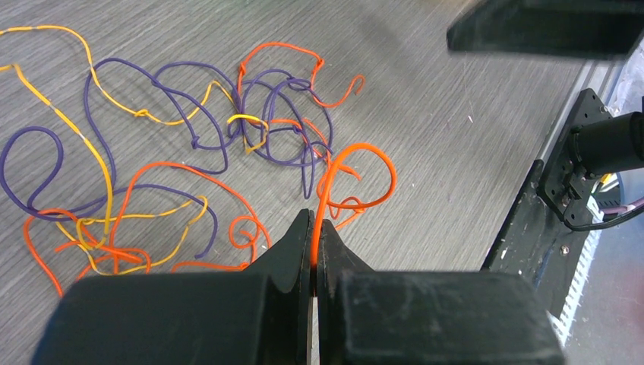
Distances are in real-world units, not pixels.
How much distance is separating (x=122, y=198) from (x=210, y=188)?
5.2cm

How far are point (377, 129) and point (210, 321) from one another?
271 mm

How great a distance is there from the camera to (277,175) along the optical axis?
0.243 metres

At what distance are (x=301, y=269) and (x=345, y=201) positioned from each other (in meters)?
0.182

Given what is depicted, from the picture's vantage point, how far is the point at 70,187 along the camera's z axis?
0.620 ft

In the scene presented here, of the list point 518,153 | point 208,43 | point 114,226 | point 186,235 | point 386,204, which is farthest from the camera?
point 518,153

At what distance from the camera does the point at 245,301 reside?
0.033 meters

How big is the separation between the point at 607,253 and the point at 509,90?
0.238 metres

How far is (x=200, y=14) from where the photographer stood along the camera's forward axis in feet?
0.788

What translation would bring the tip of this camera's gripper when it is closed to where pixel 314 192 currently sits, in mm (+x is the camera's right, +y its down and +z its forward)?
(-3, -11, 104)

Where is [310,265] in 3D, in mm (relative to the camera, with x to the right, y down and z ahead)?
(-3, 23, 92)

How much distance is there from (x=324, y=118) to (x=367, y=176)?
6.0 cm

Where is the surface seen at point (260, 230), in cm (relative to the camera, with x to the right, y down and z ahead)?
(-4.3, 3.3, 23.1)

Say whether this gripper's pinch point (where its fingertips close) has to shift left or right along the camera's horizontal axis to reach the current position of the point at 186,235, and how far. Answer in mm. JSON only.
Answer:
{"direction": "left", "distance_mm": 84}

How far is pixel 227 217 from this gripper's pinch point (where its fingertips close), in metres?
0.096

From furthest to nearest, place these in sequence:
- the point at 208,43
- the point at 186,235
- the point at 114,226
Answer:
the point at 208,43 > the point at 186,235 > the point at 114,226

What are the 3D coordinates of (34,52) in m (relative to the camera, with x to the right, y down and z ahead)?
(-0.171, -0.078, 0.193)

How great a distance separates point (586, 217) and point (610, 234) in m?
0.060

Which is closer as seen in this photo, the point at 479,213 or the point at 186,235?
the point at 186,235

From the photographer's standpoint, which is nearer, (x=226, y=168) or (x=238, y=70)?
(x=226, y=168)

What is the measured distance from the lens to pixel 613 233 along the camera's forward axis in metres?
0.416

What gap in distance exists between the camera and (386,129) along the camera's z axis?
29.4 centimetres

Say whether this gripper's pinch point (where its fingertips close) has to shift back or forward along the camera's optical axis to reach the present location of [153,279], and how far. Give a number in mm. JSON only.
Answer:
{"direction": "back", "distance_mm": 115}

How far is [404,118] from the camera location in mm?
304

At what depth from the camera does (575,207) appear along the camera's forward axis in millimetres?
379

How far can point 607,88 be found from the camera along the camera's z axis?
18.73 inches

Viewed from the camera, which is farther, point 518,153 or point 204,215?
point 518,153
